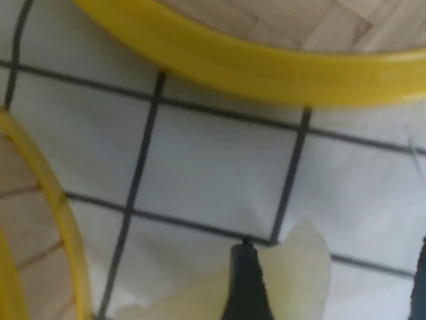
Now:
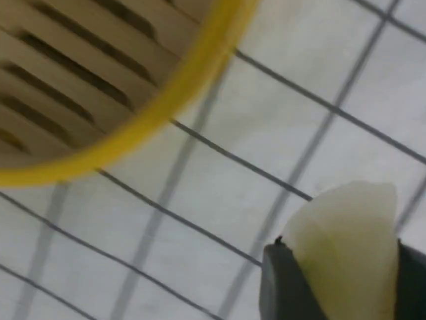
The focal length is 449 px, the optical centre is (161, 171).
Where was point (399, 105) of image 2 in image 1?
out of view
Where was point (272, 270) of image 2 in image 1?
on the gripper
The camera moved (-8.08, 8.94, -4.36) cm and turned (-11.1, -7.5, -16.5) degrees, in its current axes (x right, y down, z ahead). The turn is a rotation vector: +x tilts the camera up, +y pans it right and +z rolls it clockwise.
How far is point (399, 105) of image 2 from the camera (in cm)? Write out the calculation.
Same point in image 1: out of view, so can't triangulate
Estimated depth: about 19.5 cm
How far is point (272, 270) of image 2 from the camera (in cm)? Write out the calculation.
Same point in image 1: it moves with the camera, so can't triangulate
Estimated depth: about 9.9 cm
